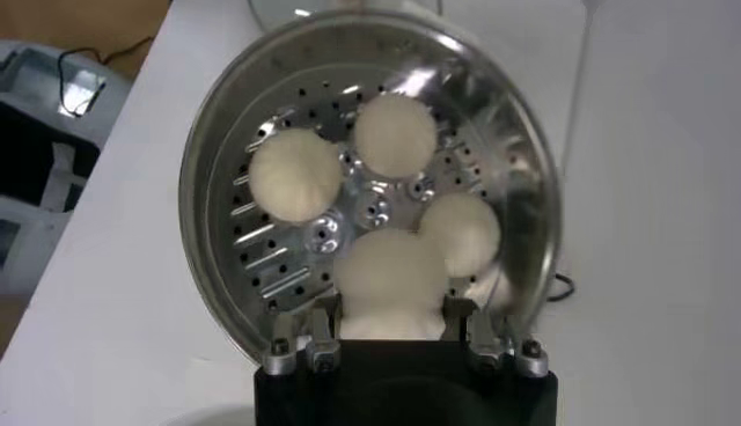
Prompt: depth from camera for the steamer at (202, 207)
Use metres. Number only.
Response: 0.282

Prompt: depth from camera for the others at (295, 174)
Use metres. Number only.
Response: 0.288

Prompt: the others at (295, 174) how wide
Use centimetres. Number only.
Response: 7.4

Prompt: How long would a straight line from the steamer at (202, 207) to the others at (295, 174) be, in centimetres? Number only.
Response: 7.4

